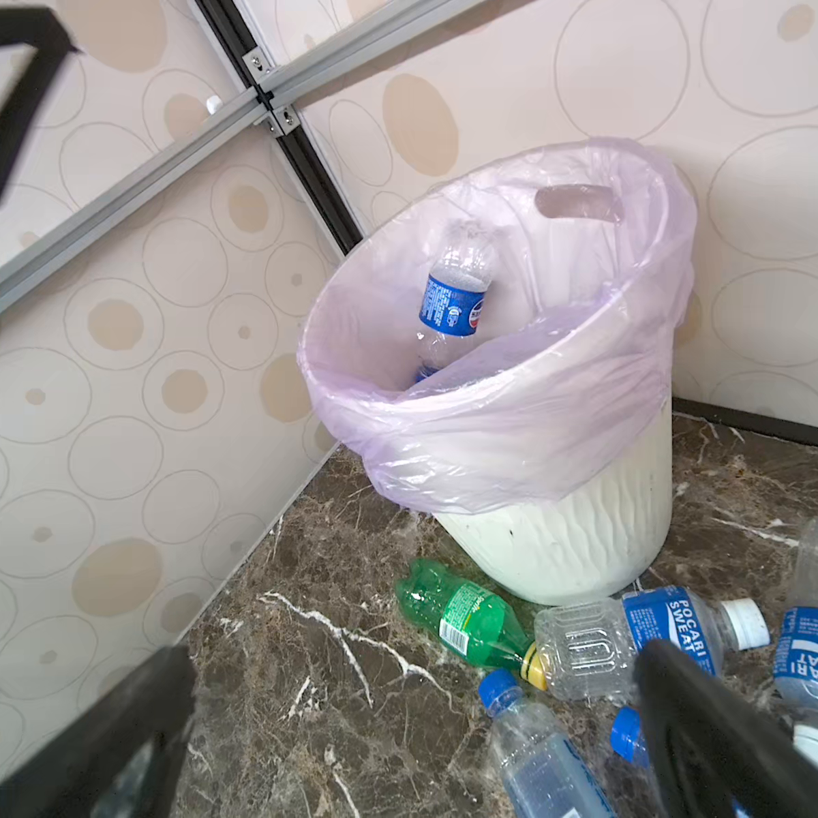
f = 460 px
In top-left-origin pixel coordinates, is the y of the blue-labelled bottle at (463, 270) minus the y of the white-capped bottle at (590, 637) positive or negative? negative
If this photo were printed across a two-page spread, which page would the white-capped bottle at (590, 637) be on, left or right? right
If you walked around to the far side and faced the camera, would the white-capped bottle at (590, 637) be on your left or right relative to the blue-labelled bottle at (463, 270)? left
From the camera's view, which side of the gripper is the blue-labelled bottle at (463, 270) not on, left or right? left
